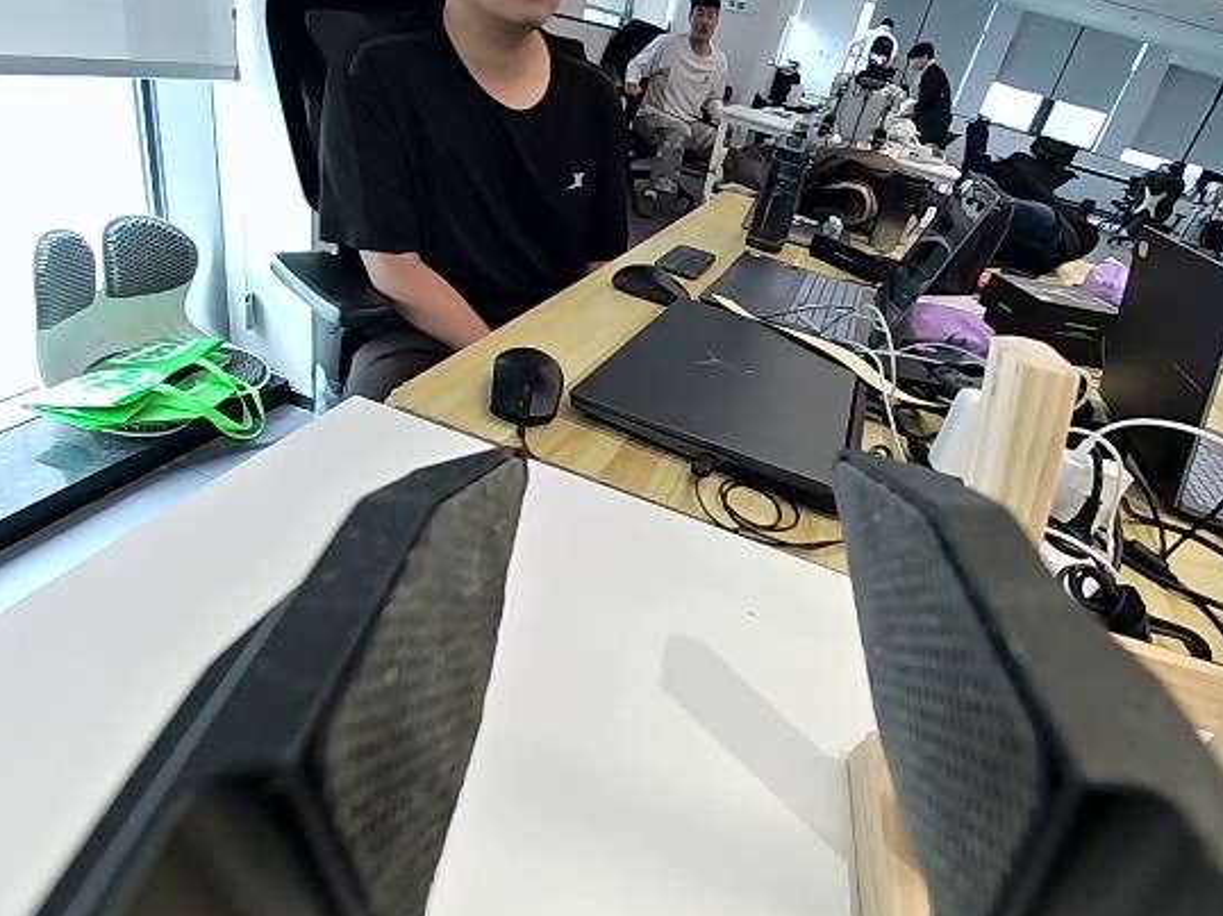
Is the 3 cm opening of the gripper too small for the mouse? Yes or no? yes
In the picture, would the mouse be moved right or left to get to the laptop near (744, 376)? right
